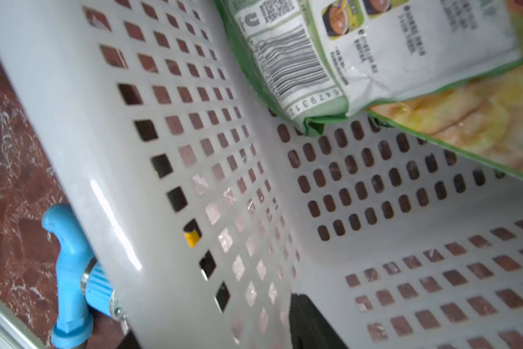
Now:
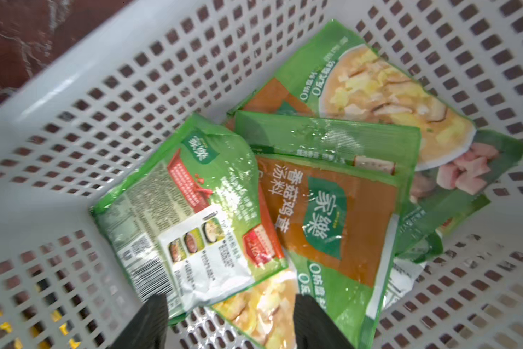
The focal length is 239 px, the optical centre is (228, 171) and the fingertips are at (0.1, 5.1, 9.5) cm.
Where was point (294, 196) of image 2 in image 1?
out of view
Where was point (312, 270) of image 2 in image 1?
out of view
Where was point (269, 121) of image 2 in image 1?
out of view
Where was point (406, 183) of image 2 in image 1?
out of view
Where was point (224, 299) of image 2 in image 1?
[430, 96]
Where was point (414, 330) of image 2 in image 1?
out of view
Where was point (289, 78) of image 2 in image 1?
out of view
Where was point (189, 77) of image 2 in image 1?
out of view
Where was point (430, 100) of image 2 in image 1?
out of view
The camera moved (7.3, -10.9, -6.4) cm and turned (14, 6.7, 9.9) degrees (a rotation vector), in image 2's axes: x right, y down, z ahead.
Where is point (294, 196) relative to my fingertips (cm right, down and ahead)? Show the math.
Match in image 1: out of view, so can't triangulate
Estimated depth ≈ 17.5 cm
Right of the camera = (x − centre x) × depth ÷ focal length = (294 − 228) × 17.5 ÷ 239 = 4.8 cm
Down from the camera = (y − centre y) × depth ÷ focal length = (196 − 171) × 17.5 ÷ 239 = 1.8 cm
From the fingertips = (right, down, depth) − fingertips = (4.8, 1.8, 17.5) − (0.1, 5.1, 9.5) = (4.7, -3.3, 8.0) cm
Between the fingers? no
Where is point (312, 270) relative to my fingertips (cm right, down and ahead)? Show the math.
Match in image 1: out of view, so can't triangulate
Estimated depth ≈ 16.2 cm
Right of the camera ≈ 5.7 cm
Down from the camera ≈ 6.3 cm
From the fingertips = (right, down, depth) − fingertips = (5.7, 6.3, 16.2) − (0.1, 5.1, 9.5) = (5.6, 1.2, 6.7) cm
Between the fingers? no
